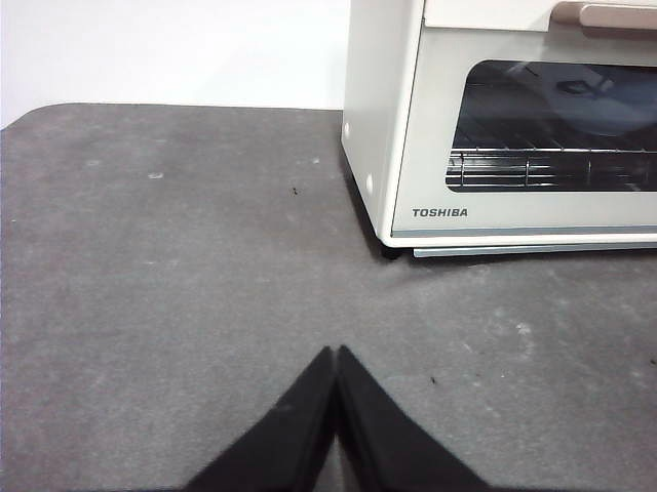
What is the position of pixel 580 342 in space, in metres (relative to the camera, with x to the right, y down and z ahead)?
(0.160, 0.063, 0.308)

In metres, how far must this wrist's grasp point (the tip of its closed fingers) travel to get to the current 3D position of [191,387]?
0.165

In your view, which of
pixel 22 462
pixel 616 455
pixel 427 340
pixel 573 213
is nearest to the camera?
pixel 22 462

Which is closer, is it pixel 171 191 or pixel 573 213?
pixel 573 213

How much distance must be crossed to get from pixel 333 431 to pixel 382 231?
238mm

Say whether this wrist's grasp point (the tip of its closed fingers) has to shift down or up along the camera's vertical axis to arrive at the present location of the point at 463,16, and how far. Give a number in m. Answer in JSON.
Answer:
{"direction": "up", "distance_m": 0.158}

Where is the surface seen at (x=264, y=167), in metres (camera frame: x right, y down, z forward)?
(-0.079, -0.087, 0.512)

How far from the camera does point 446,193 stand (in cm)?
32.7

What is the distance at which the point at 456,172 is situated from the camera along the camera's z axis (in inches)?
12.57

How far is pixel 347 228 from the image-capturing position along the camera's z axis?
1.355ft

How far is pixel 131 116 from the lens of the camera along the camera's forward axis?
62.3 centimetres

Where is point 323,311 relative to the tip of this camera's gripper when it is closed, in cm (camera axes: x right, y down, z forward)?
(-1.0, 1.5, 19.5)

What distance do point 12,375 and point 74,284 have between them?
0.082 metres

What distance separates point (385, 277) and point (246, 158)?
0.257 meters

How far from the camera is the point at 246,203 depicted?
17.37 inches

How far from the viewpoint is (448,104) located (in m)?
0.290

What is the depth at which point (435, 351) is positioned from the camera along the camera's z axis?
0.962 ft

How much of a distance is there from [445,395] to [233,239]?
0.212 metres

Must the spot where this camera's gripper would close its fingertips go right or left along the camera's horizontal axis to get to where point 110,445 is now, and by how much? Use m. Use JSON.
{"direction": "left", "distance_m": 0.111}

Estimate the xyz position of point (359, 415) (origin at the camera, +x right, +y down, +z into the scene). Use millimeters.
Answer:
(4, 30, 83)

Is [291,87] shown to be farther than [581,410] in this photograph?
Yes

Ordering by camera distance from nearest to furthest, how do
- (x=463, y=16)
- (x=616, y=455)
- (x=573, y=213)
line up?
(x=616, y=455), (x=463, y=16), (x=573, y=213)

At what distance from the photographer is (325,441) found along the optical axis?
0.102 metres

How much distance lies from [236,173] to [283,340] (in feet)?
0.838

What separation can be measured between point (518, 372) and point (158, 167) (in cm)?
40.0

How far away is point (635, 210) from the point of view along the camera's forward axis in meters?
0.359
